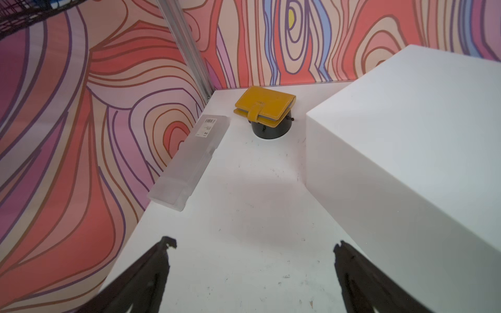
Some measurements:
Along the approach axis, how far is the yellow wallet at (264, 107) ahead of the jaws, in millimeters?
272 millimeters
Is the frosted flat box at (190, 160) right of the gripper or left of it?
left
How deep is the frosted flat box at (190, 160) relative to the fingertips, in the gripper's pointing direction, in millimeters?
246 millimeters
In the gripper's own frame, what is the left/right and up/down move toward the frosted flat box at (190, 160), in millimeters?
left: 121 millimeters and down: 80 millimeters
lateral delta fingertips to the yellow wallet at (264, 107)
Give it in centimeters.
right: 2.6 centimeters
